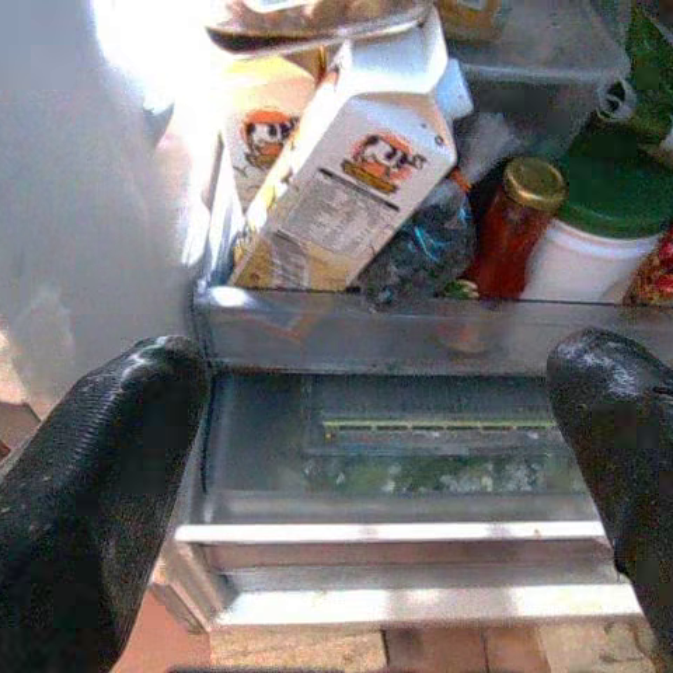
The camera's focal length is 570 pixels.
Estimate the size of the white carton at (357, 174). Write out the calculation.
Physical span ≈ 17.1 cm
Opposite edges: (292, 288), (441, 31)
Span in pixels = √((441 - 292)² + (288 - 31)²) = 297 px
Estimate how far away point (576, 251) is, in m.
0.366
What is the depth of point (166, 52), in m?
0.289
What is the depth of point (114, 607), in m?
0.068
